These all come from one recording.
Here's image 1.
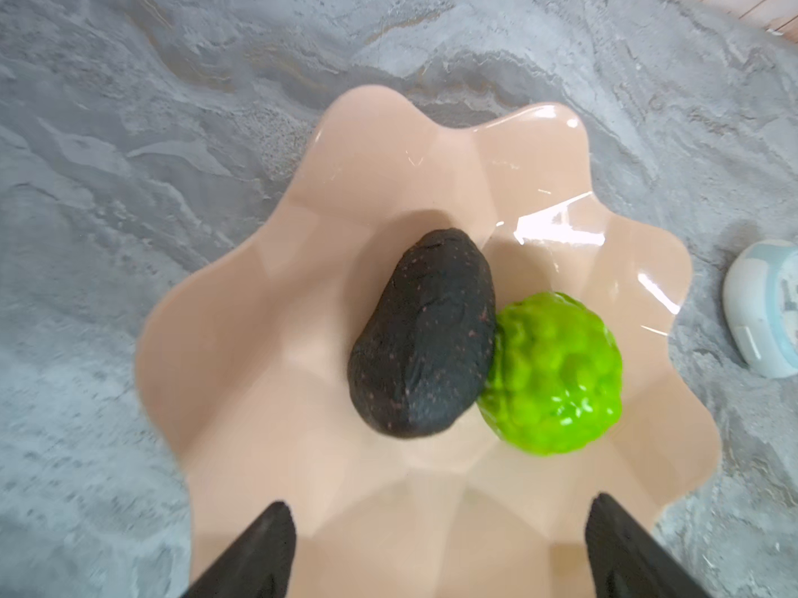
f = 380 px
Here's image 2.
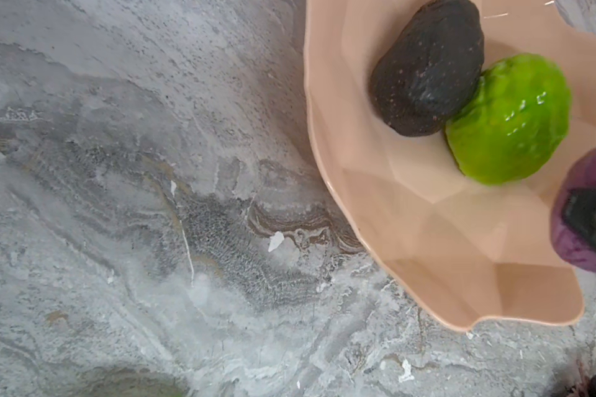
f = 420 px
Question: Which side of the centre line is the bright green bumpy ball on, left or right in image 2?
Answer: right

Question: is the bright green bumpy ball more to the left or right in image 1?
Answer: right

